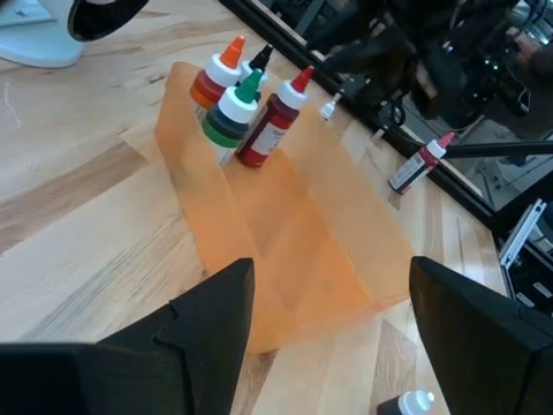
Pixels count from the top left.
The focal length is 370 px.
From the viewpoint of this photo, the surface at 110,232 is 272mm away.
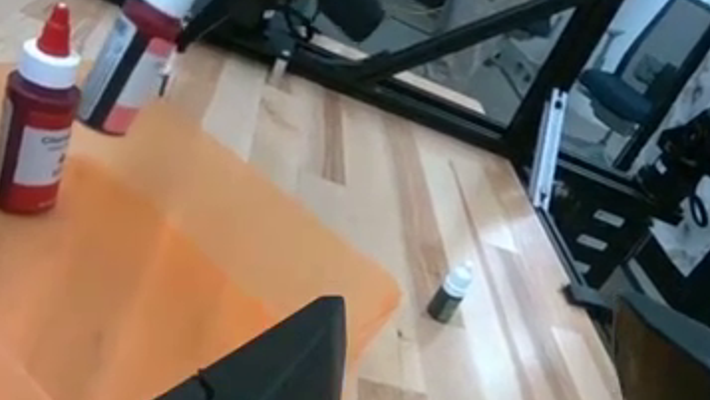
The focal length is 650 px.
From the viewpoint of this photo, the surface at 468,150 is 810mm away.
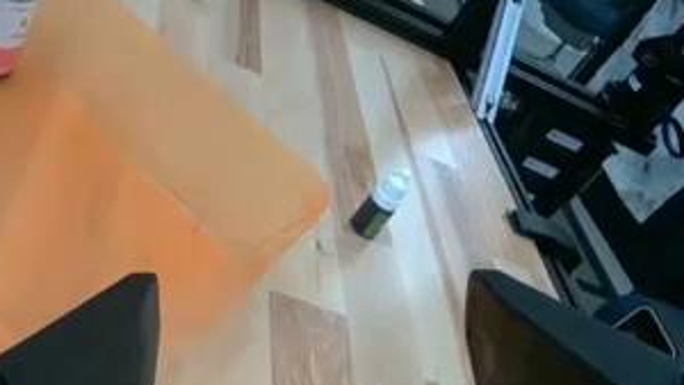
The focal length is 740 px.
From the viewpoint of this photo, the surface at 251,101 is 533mm away.
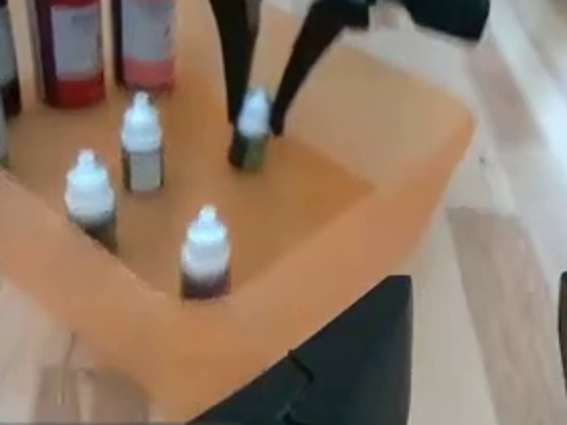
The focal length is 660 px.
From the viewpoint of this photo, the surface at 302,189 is 365mm away.
